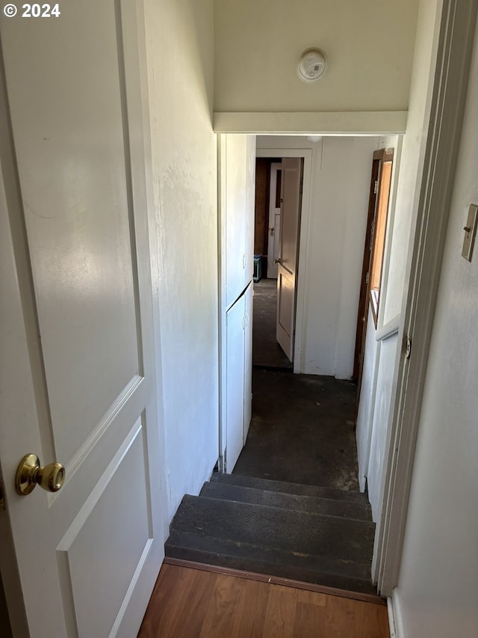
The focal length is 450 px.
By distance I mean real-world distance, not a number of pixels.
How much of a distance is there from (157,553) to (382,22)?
231cm

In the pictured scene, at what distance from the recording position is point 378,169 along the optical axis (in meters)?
3.68

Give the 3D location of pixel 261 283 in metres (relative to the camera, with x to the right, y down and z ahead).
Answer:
(0.42, -0.66, 8.28)

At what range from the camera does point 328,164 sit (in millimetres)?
4125

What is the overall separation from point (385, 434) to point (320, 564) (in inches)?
25.5

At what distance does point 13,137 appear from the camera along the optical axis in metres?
0.70

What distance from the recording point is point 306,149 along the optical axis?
162 inches

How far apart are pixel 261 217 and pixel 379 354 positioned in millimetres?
6485

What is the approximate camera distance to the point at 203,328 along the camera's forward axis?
2252 millimetres

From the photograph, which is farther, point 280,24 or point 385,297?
point 385,297

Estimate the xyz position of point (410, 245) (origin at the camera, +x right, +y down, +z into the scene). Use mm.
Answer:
(495, -211, 1299)

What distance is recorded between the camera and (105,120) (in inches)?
40.0

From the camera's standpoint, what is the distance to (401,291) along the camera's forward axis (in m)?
2.01

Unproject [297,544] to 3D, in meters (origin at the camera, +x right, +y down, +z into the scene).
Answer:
(0.25, 0.95, 1.88)

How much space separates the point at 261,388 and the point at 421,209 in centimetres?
339

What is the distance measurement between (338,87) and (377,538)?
185cm

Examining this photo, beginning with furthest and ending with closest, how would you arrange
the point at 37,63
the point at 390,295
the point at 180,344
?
the point at 390,295, the point at 180,344, the point at 37,63

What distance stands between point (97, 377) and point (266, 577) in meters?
1.09

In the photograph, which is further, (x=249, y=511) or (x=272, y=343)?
(x=272, y=343)

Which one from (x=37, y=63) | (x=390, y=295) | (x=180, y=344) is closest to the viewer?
(x=37, y=63)

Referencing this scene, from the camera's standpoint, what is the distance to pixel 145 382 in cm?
135

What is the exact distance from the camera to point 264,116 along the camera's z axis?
209cm

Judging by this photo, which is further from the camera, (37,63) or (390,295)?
(390,295)
